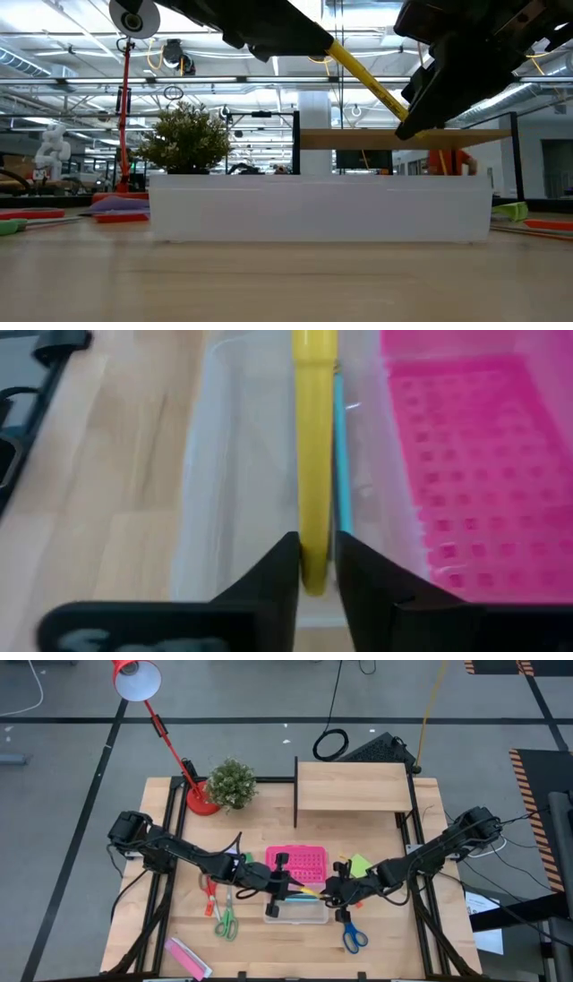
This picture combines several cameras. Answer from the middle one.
three-part TCP move to the blue pen located at (339, 446): right by 3 centimetres / up by 1 centimetre / forward by 11 centimetres
